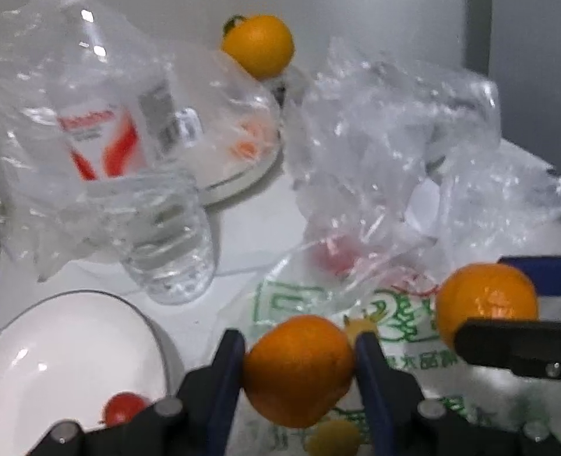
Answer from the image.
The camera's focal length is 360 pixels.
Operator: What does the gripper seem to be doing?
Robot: Picking up an orange fruit
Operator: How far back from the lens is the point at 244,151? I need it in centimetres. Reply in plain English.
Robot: Roughly 31.0 centimetres.
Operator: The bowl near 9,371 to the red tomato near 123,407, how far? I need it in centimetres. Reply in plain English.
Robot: Around 12.7 centimetres.
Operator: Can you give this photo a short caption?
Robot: Gripper among fruit and plastic bags
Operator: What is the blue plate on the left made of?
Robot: The plate is white, not blue; its material isn't clear.
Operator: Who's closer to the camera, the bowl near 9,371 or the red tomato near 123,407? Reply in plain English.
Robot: The red tomato is nearer the lens.
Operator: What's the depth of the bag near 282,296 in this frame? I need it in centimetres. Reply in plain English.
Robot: About 21.6 centimetres from the camera.
